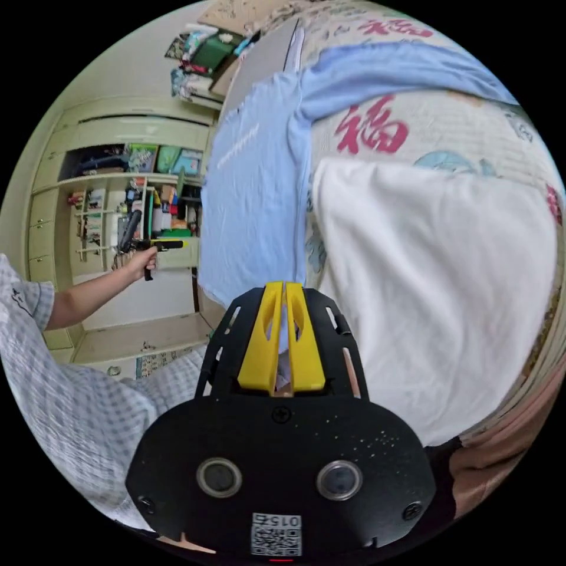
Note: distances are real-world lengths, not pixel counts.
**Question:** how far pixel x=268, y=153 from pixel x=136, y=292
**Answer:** 336.2 centimetres

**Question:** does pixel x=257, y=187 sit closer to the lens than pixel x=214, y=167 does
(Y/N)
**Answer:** Y

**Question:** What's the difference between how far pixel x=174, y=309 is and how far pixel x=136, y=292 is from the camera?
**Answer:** 69.7 centimetres

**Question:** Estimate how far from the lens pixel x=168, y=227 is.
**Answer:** 236.9 centimetres

